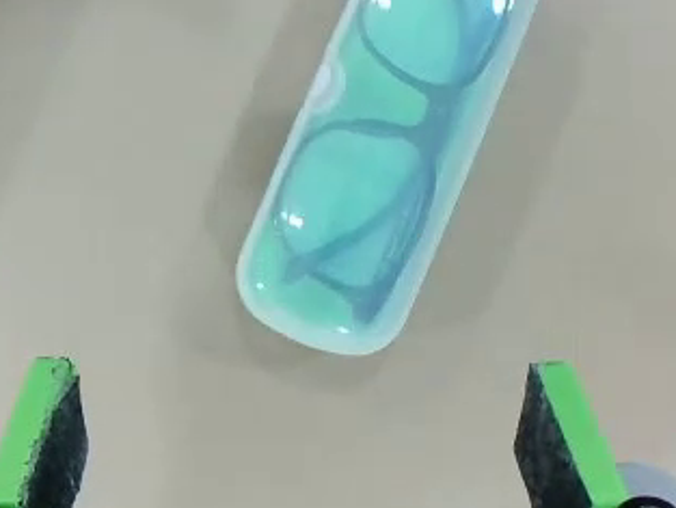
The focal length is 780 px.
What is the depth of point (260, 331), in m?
0.273
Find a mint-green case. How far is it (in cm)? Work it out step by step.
Position in the image: (391, 122)
Edges: (312, 88), (474, 154)
Size in pixels = sqrt((474 - 312)^2 + (154 - 88)^2) = 175 px
Actual size ≈ 5.9 cm
Depth = focal length * actual size / size in pixels = 780 * 5.9 / 175 = 26.3 cm
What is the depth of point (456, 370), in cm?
28.7
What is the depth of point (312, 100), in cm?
25.6
